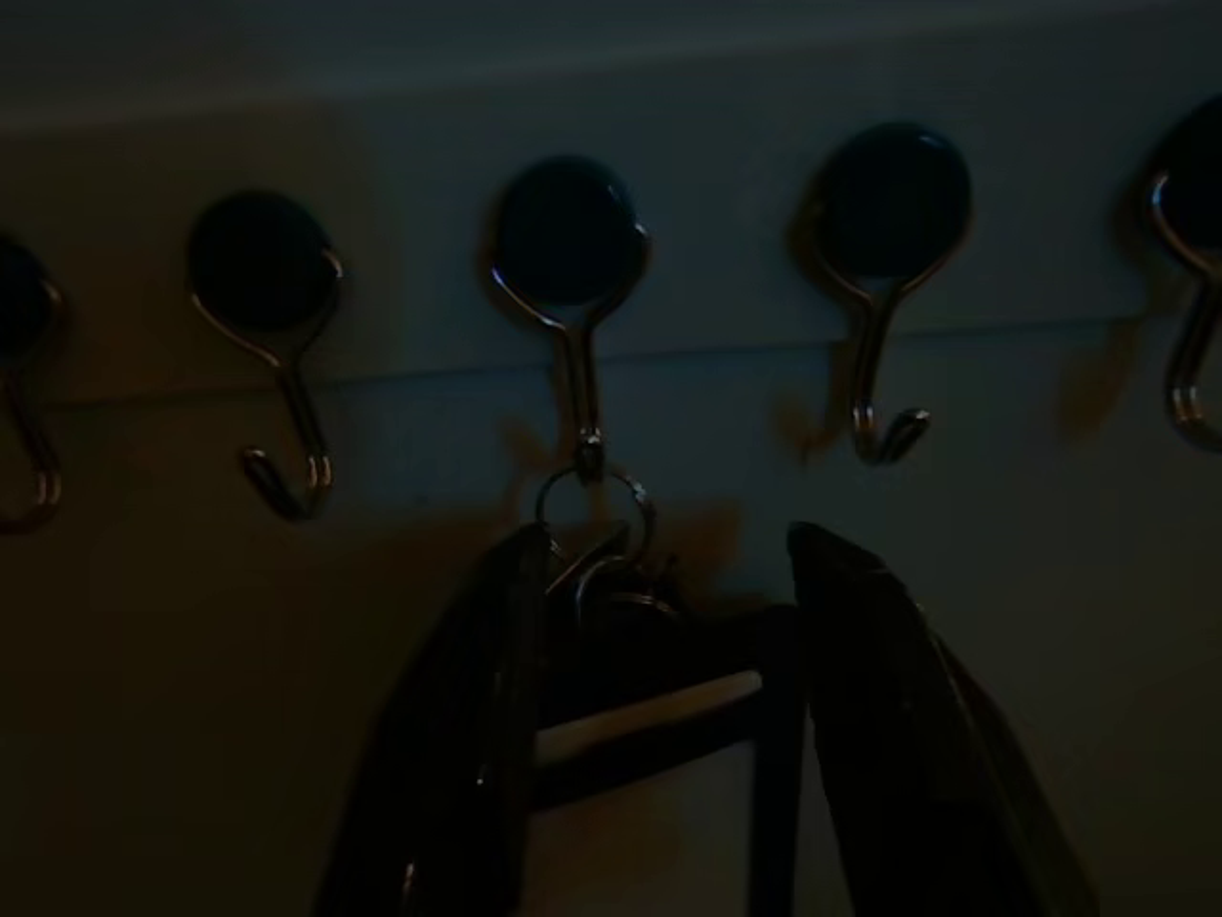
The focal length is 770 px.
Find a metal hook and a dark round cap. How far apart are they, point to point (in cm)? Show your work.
Metal hook: pixel (1186, 363), depth ≈ 11.4 cm
Dark round cap: pixel (260, 268), depth ≈ 10.4 cm
Offset in the image plane ≈ 13.5 cm
Depth offset = 11.4 - 10.4 = 1.0 cm
Straight-line distance = sqrt(offset in the image plane^2 + depth offset^2) = sqrt(13.5^2 + 1.0^2) = 13.5 cm
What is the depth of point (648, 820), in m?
0.132
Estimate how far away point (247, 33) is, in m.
0.096
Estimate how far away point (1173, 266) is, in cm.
10.9
